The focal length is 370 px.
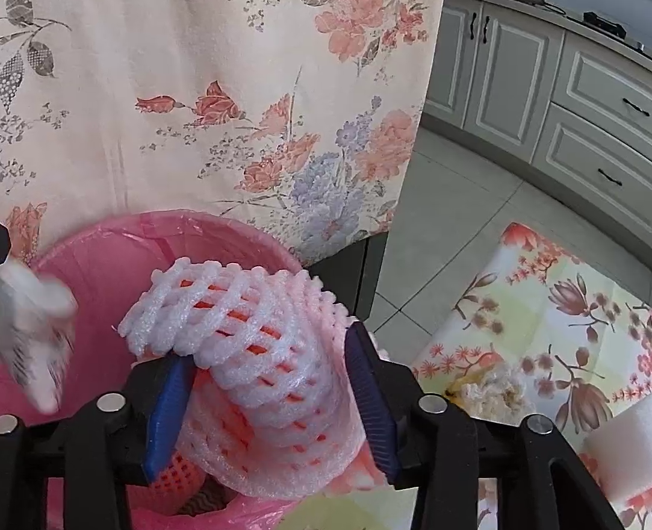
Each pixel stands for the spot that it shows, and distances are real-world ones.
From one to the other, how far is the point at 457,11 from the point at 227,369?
175.8 centimetres

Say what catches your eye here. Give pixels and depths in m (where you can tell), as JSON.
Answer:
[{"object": "yellow food scrap", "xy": [490, 386], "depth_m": 0.227}, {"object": "white foam block", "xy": [629, 440]}, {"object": "white-pink foam net", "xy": [244, 314]}, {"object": "flowered cloth", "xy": [569, 326], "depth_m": 0.295}, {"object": "cup", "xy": [33, 326]}]

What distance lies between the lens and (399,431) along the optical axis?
7.3 centimetres

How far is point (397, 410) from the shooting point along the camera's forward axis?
0.08 m

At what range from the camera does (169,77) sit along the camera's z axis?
0.847 ft

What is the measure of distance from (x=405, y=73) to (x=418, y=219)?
0.91 meters

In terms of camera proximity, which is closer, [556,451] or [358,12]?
[556,451]

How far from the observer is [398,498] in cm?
20.4

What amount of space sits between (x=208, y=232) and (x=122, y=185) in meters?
0.10

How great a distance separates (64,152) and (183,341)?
238 mm

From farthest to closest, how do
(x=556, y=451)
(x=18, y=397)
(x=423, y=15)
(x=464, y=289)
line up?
(x=464, y=289)
(x=423, y=15)
(x=18, y=397)
(x=556, y=451)

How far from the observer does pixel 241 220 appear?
0.40 meters

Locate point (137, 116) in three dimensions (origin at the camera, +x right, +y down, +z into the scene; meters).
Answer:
(-0.153, -0.123, 0.261)

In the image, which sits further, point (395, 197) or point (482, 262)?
point (482, 262)

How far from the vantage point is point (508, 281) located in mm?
329

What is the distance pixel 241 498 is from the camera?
135mm

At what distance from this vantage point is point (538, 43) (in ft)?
3.69

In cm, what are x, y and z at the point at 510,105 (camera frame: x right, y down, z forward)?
(84.0, -67.7, 139.1)
